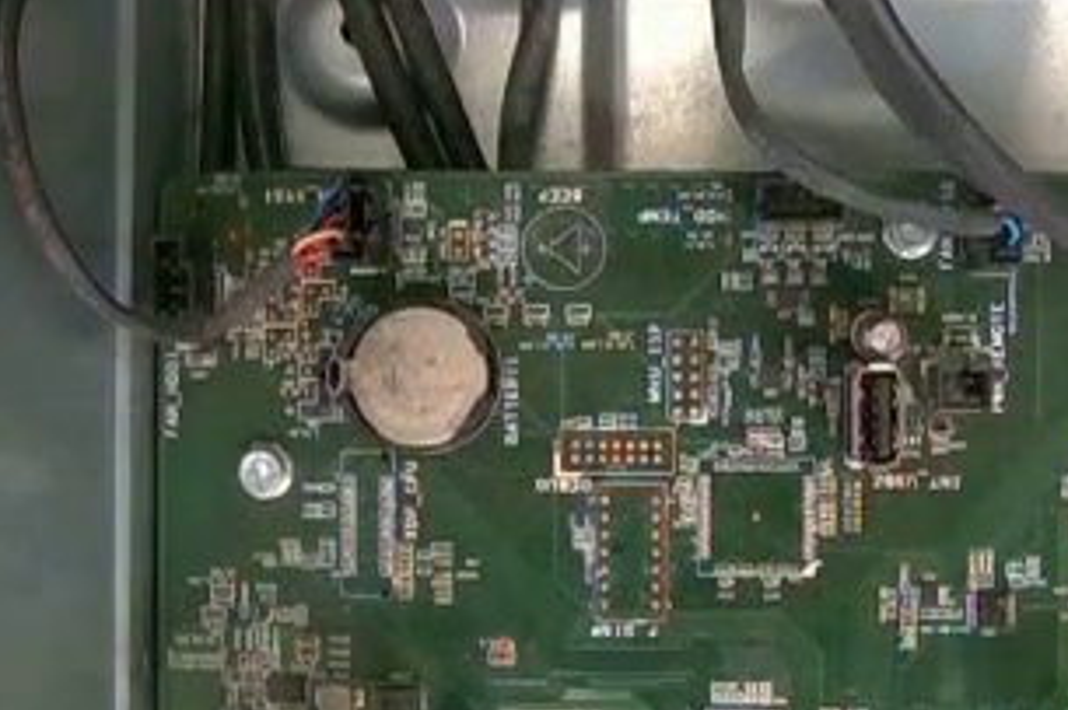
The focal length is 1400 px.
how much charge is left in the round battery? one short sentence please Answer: i can't tell how much charge it has from a photo.
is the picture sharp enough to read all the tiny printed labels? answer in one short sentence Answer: no, the image is a bit blurry and many of the small labels are hard to read.
Not the length, the width: how wide is the coin cell battery at (425, 368)? Give it in centimeters. Answer: about 2.2 cm
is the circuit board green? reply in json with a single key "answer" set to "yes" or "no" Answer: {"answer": "yes"}
I want to know how far the coin cell battery at (425, 368) is from the camera. Give it in centimeters. Answer: about 19.8 cm
